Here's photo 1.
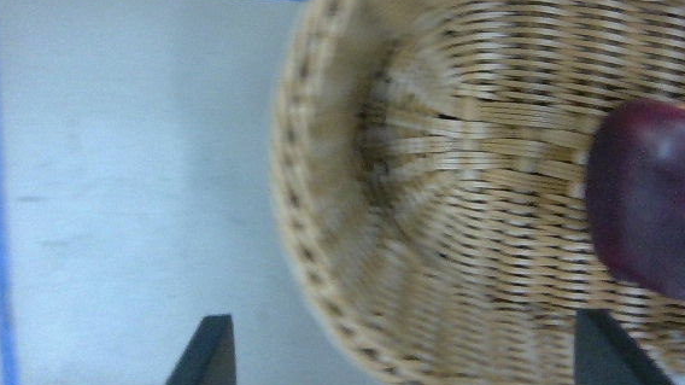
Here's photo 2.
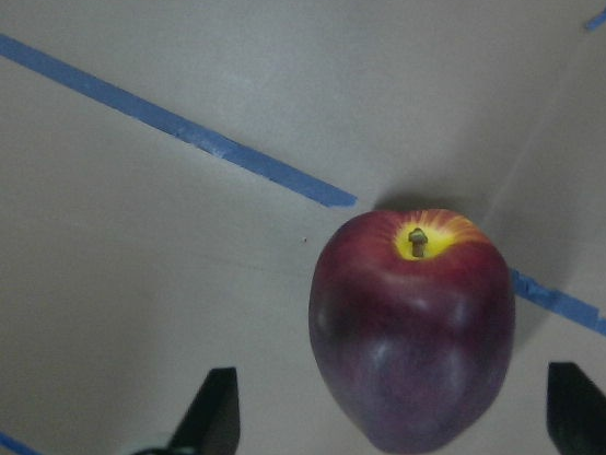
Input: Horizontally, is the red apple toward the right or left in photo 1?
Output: right
